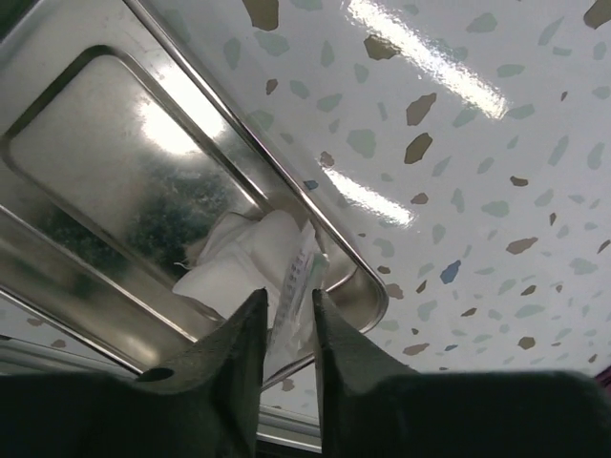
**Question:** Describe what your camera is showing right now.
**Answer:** My dark gripper fingers are over the corner of a shiny metal tray that holds some crumpled white material, all on a speckled pale surface.

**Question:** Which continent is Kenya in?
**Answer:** Africa

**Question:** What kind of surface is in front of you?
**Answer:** It is a glossy, pale surface that looks like terrazzo.

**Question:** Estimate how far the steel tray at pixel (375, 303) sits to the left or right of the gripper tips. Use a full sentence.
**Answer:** Measured sideways from the fingers, the position of the steel tray at pixel (375, 303) is 4.7 cm to the right.

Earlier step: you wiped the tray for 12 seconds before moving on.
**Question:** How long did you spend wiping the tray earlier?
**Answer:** I wiped it for 12 seconds.

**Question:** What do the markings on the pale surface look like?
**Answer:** They are scattered irregular flecks, mostly brown and grey-green.

